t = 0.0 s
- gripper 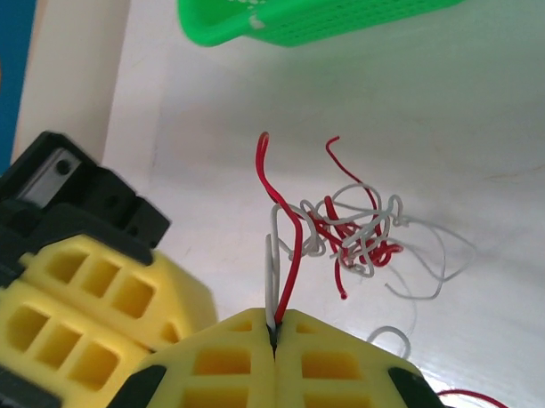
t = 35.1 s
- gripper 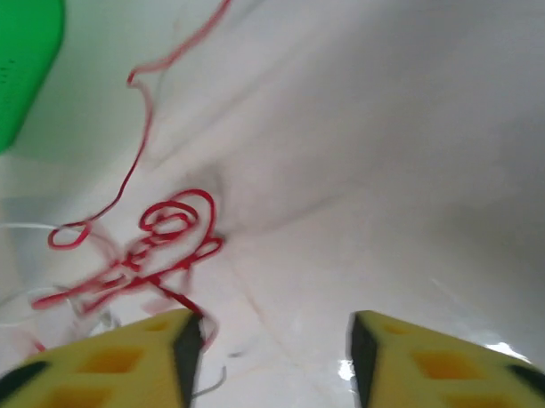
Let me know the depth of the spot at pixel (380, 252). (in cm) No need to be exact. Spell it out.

thirteen centimetres

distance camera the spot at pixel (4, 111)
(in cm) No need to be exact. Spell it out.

twenty-seven centimetres

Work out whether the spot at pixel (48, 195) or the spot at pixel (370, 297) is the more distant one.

the spot at pixel (48, 195)

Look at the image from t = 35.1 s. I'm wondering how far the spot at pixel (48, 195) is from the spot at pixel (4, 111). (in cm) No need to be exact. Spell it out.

seven centimetres

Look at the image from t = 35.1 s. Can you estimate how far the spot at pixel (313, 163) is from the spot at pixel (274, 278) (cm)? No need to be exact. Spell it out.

six centimetres

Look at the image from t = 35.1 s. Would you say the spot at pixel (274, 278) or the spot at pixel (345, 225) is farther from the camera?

the spot at pixel (274, 278)

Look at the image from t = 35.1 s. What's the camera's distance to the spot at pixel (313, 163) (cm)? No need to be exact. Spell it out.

fourteen centimetres

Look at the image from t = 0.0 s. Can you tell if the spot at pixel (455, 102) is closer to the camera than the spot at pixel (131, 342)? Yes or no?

no

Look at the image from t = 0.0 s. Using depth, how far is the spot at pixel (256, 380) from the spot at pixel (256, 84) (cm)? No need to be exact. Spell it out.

thirty-four centimetres

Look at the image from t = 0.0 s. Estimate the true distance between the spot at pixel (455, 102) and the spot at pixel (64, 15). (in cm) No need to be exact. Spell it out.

sixty-seven centimetres

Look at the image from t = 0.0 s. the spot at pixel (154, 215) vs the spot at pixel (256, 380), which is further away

the spot at pixel (154, 215)

